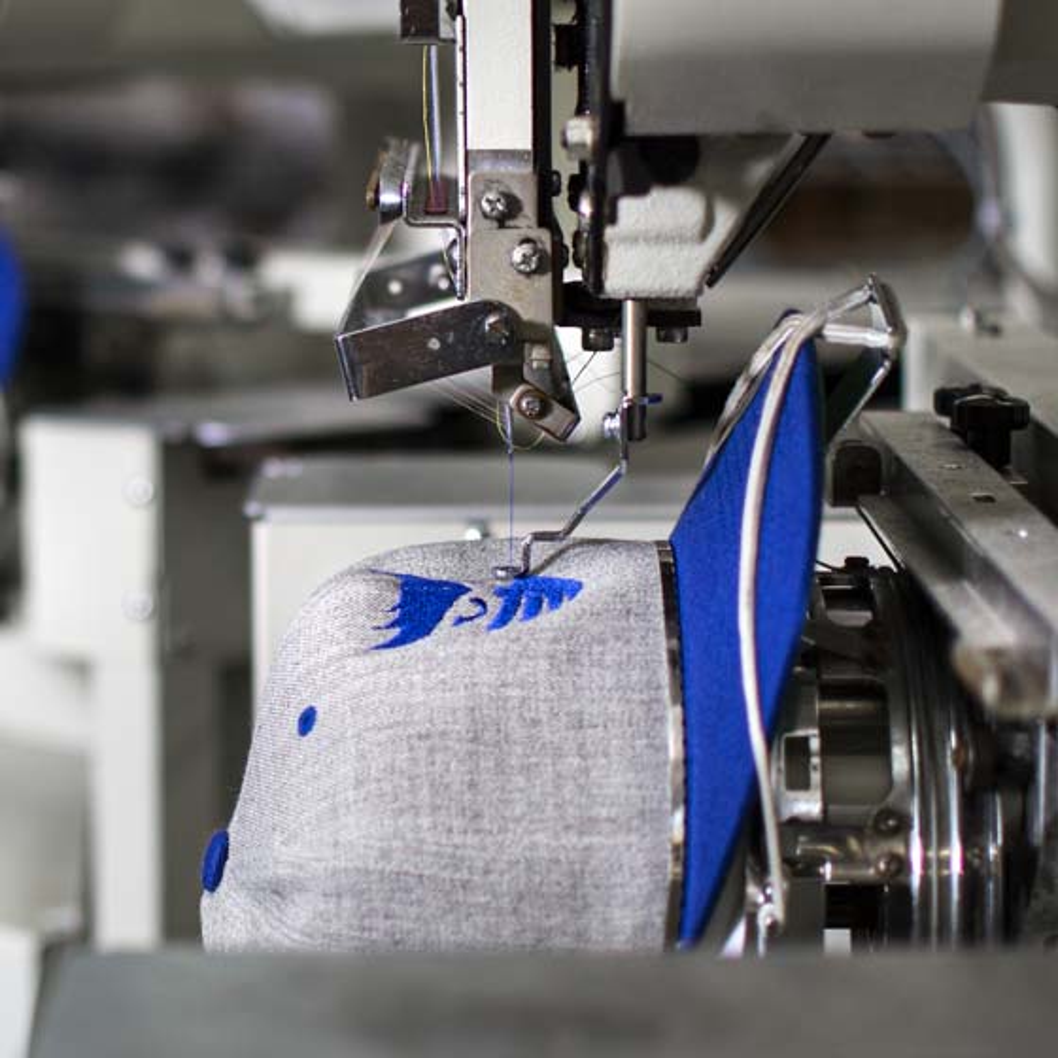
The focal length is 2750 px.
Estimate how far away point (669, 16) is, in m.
0.639
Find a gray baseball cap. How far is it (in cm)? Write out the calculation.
Pixel: (463, 760)
Edges: (203, 904), (671, 643)
Apparent size = √((671 - 203)² + (904 - 643)²) = 536 px
True size ≈ 12.5 cm
Depth = focal length × true size / apparent size = 2750 × 12.5 / 536 = 64.1 cm
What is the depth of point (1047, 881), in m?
0.655
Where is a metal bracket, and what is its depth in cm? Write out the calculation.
Pixel: (427, 348)
Edges: (342, 367), (520, 324)
Apparent size = √((520 - 342)² + (367 - 324)²) = 183 px
True size ≈ 4.8 cm
Depth = focal length × true size / apparent size = 2750 × 4.8 / 183 = 72.1 cm
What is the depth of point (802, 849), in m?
0.646
